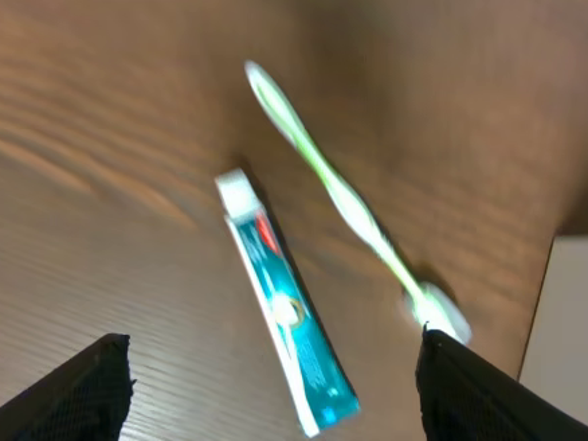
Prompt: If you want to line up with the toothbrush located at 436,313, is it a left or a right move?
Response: Right.

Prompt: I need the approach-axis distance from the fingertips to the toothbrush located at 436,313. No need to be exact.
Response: Roughly 5in.

